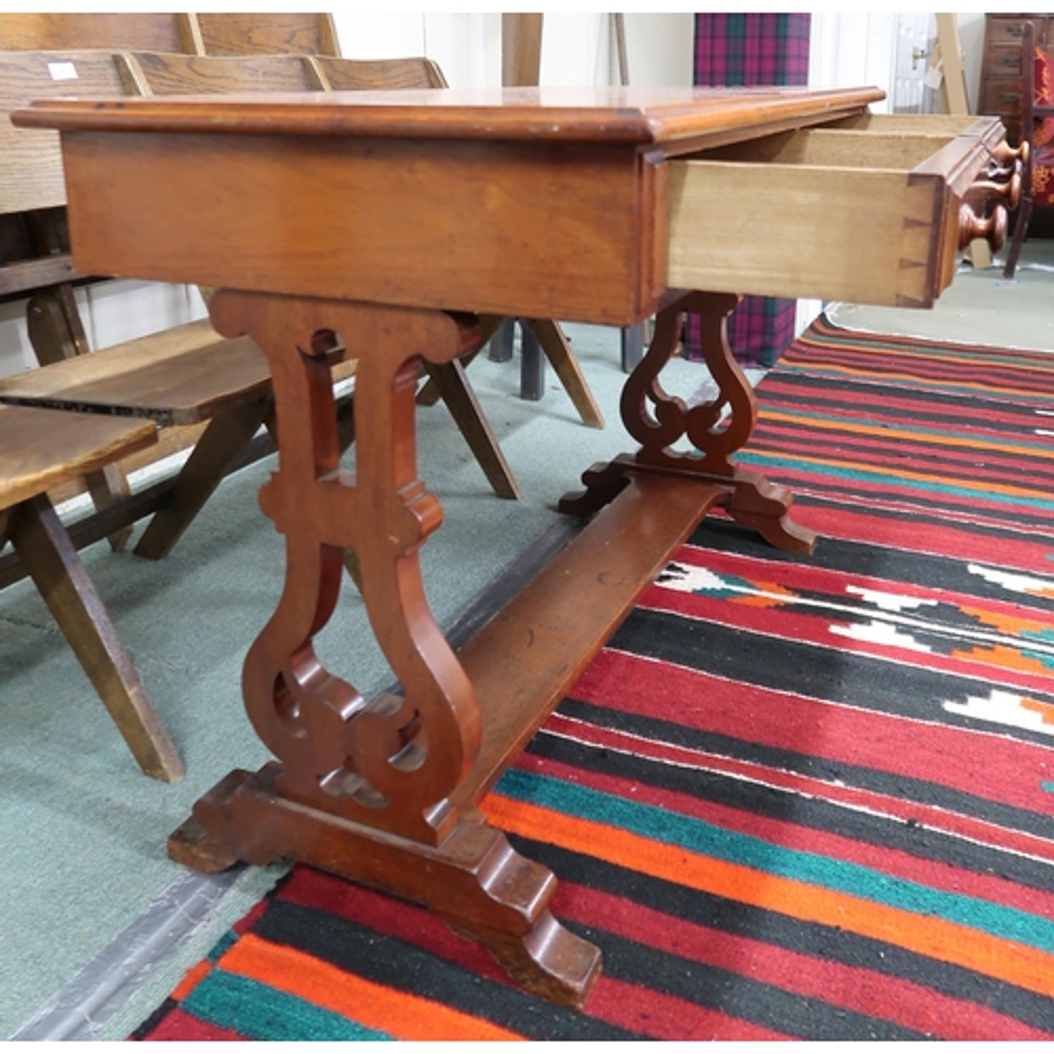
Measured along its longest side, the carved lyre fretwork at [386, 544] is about 0.51 metres.
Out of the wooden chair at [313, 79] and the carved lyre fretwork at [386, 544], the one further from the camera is the wooden chair.
